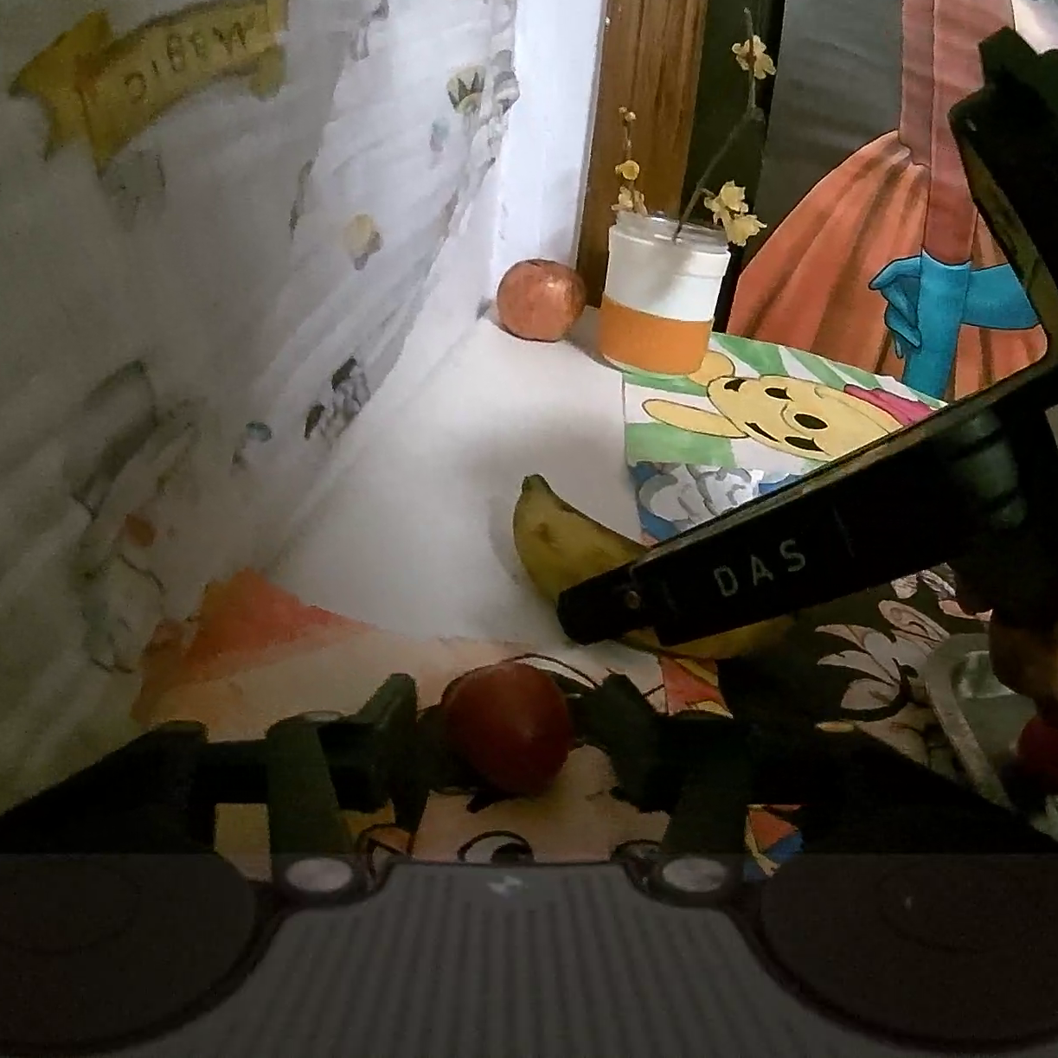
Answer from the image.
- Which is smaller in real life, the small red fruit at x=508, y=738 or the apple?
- The small red fruit.
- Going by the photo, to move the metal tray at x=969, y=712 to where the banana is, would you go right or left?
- Left.
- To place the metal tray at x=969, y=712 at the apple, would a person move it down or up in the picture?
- Up.
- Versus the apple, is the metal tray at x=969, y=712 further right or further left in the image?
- Right.
